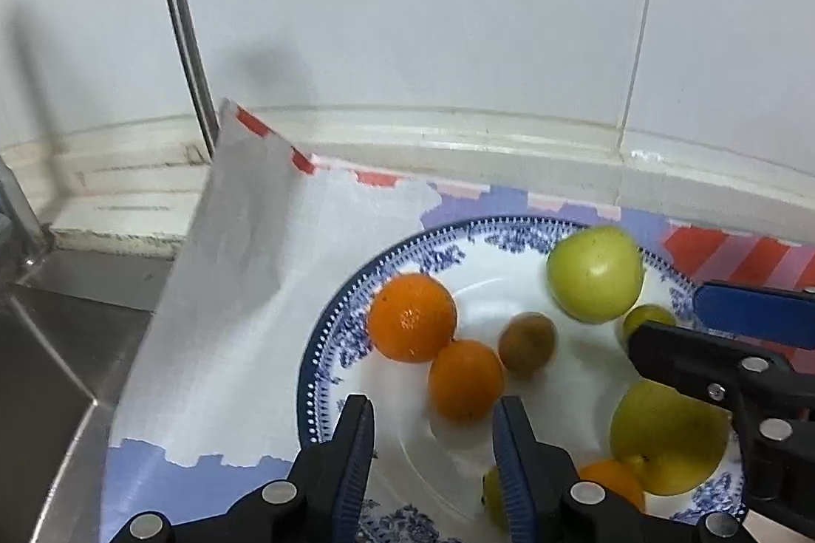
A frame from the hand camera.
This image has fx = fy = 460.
The width across the orange at 411,313 works out to 0.038 m.
In terms of distance to the camera, between the small tan round fruit at 526,346 and the blue-patterned plate the larger belongs to the small tan round fruit.
